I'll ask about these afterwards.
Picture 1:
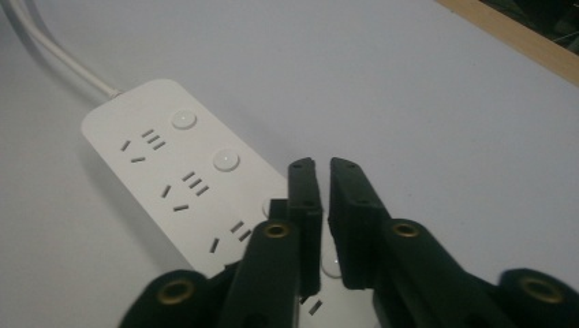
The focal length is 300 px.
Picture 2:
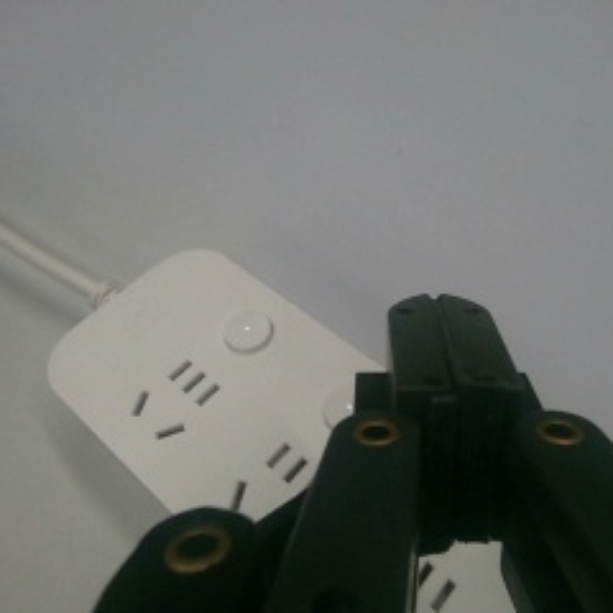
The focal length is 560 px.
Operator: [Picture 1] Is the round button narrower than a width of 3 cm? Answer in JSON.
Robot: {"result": true}
